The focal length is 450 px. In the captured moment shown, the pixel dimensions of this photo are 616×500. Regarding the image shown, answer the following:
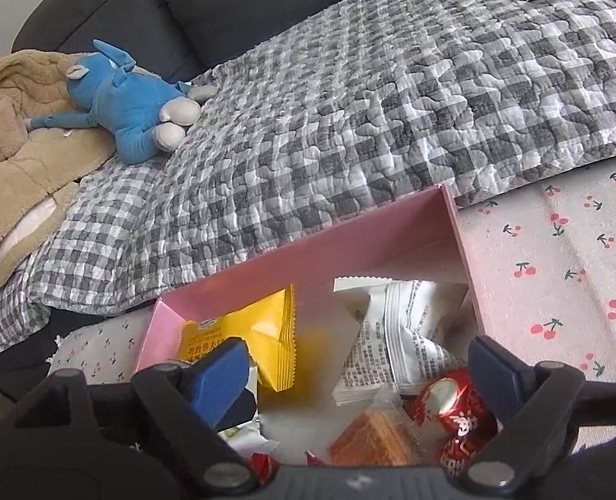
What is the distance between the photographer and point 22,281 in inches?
24.09

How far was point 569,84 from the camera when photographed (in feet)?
0.835

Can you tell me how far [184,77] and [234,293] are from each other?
62.7 cm

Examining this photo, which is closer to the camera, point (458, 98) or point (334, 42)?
point (458, 98)

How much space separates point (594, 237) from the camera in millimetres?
232

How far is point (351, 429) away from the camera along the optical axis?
0.208 m

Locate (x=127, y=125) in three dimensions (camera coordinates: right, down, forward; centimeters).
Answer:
(-29.7, -19.9, 66.8)

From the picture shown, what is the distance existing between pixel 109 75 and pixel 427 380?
752 millimetres

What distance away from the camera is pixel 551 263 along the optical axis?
240mm

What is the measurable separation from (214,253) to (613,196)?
325 millimetres

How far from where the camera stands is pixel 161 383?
0.299ft

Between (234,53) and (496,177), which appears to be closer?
(496,177)

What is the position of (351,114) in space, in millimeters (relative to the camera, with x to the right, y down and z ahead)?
(34, -112, 358)

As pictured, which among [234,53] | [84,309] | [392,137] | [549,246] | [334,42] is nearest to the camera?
[549,246]

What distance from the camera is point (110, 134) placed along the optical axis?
2.498 feet

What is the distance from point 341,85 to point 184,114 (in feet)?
0.978

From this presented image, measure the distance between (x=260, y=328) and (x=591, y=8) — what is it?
0.346 metres

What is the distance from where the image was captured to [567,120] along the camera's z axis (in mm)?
255

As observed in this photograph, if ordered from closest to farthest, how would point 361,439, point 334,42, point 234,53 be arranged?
point 361,439, point 334,42, point 234,53

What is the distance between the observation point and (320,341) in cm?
29.9

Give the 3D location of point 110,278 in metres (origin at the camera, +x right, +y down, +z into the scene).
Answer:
(-0.241, 0.034, 0.507)

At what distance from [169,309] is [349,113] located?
0.737 feet

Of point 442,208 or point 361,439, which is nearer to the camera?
point 361,439
